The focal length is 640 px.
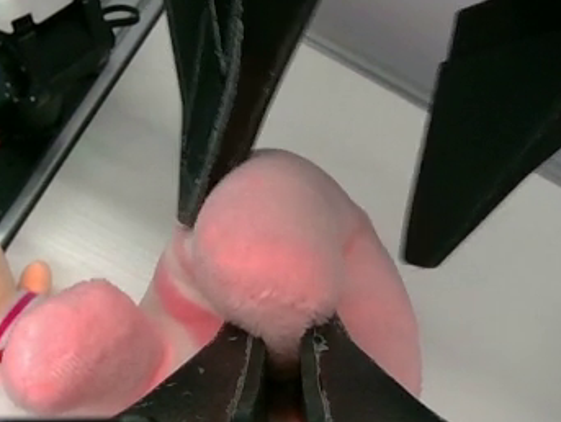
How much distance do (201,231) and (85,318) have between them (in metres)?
0.030

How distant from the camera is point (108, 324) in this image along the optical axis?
0.130 metres

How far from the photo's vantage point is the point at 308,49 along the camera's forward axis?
67.9 centimetres

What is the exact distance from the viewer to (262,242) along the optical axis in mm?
117

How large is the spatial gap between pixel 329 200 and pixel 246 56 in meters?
0.037

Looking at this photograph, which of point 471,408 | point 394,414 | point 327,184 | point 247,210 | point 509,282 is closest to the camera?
point 394,414

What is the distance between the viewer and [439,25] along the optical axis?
690 millimetres

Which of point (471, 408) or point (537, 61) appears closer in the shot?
point (537, 61)

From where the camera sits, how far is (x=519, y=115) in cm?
15.4

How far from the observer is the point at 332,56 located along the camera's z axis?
0.706 metres

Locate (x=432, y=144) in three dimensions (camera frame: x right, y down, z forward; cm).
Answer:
(4.4, -1.9, 18.3)

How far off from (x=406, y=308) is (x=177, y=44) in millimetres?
85

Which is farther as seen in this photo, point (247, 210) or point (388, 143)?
point (388, 143)

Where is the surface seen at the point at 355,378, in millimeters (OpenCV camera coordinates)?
(11, 25, 93)

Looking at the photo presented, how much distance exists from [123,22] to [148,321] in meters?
0.456

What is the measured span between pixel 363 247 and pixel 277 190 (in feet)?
0.113

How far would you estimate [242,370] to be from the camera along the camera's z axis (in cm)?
9.6

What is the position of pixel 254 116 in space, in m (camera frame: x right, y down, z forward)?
(-0.005, -0.019, 0.131)

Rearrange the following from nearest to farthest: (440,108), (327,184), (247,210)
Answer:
(247,210) < (327,184) < (440,108)

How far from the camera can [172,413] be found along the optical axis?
80 millimetres

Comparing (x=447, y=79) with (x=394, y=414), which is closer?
(x=394, y=414)

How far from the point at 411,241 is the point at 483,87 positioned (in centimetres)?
4.7

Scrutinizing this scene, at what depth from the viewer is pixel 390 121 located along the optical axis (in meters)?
0.676
